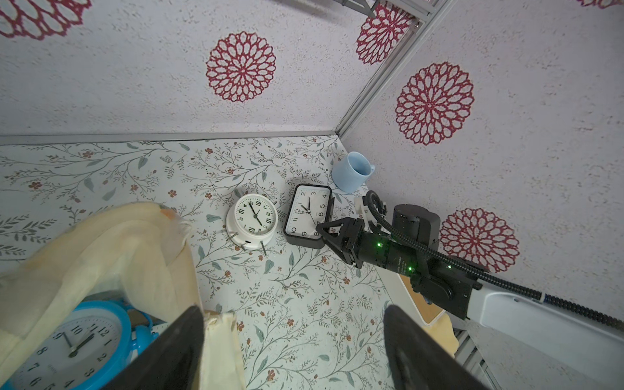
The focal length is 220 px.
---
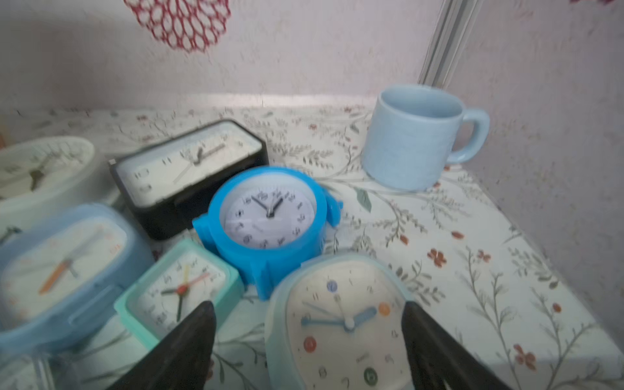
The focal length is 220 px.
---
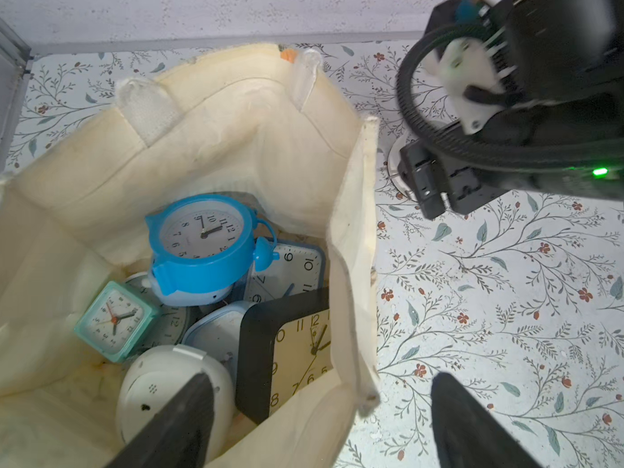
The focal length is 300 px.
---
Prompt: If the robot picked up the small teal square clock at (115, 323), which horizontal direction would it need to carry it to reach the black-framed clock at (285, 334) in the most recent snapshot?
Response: Right

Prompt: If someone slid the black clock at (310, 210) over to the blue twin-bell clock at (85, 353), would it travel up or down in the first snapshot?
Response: Down

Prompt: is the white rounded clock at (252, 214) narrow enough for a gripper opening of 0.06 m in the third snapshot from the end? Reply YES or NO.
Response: NO

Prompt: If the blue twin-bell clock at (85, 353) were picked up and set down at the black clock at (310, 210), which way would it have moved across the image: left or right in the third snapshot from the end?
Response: Right

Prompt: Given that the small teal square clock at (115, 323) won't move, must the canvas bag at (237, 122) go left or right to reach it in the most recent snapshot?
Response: Left

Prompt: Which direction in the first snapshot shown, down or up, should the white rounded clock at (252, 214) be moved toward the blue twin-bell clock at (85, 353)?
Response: Down

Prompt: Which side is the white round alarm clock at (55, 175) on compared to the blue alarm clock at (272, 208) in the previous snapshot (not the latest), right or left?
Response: Left

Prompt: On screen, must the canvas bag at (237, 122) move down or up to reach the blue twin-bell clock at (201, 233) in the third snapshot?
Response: Down

